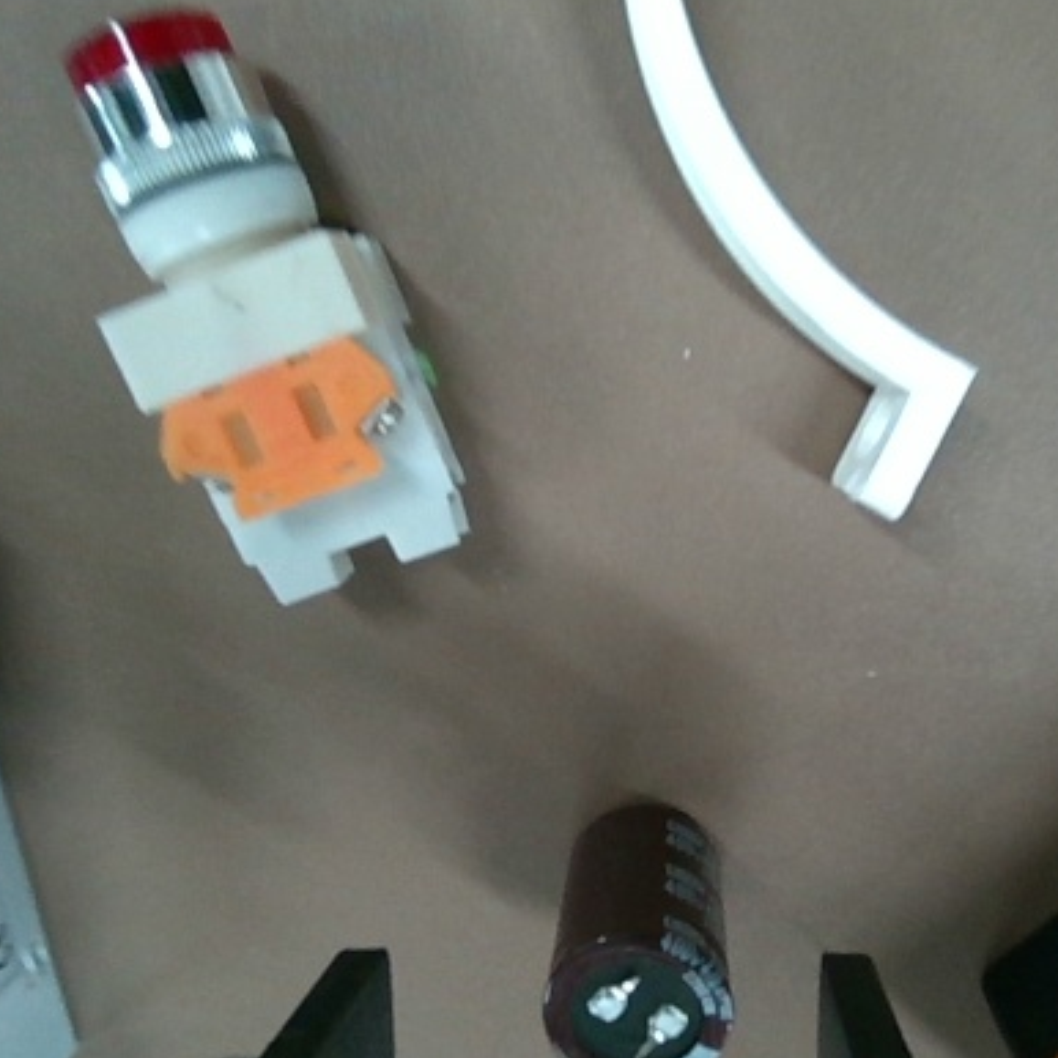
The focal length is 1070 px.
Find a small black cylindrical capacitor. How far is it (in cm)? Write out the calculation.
Position in the image: (640, 1001)
Edge pixels: (560, 929), (724, 959)
Apparent size = √((724 - 560)² + (959 - 929)²) = 167 px
Real size ≈ 2.7 cm
Distance from the camera = focal length × real size / apparent size = 1070 × 2.7 / 167 = 17.3 cm
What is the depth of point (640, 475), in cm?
18.6
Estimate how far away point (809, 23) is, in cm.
16.4
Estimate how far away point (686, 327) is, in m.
0.178
